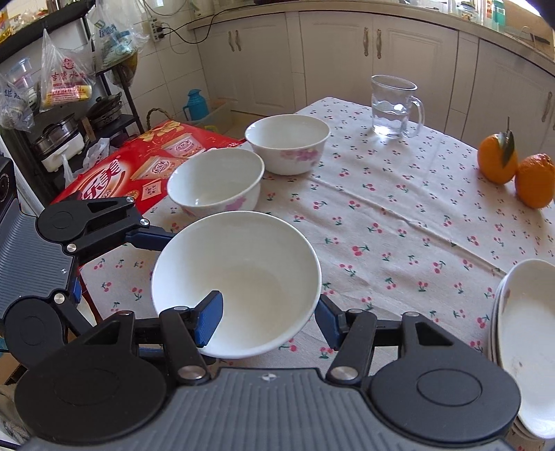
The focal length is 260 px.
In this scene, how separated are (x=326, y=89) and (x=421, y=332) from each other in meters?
1.344

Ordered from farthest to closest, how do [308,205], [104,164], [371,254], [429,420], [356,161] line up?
[104,164] > [356,161] > [308,205] > [371,254] > [429,420]

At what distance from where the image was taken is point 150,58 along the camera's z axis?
121.2 cm

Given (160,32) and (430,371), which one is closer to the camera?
(430,371)

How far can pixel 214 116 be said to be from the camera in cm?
150.9

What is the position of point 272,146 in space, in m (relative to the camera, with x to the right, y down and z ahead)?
(0.005, -0.132, 0.354)

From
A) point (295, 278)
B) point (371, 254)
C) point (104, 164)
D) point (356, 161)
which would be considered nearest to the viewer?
point (295, 278)

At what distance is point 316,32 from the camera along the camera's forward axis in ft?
3.021

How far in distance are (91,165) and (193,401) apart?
1114 mm

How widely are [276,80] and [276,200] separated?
1300 mm

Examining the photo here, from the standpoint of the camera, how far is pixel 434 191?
11.47 inches

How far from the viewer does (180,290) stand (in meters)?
0.158

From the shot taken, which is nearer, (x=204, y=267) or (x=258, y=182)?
(x=204, y=267)

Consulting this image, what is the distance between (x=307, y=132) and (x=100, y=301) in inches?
13.48

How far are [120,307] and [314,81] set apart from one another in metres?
1.331

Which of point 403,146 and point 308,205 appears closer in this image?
point 308,205

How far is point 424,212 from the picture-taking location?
271 millimetres

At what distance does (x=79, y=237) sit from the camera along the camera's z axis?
0.467 feet

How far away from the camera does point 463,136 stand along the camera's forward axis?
81.6cm

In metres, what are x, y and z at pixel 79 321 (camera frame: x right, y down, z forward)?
(-0.103, 0.045, 0.108)

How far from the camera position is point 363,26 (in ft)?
2.527

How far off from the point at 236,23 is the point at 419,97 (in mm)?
1087

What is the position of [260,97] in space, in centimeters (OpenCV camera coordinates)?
(-5.4, -88.4, 145.0)
